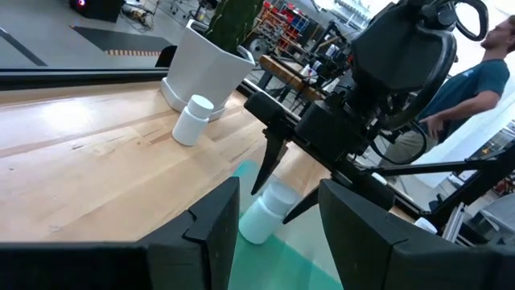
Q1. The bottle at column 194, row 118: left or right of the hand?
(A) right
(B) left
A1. (B)

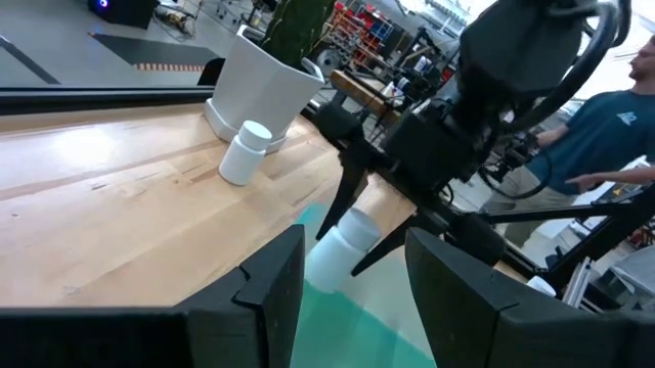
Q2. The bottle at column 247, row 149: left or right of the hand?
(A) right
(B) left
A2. (B)

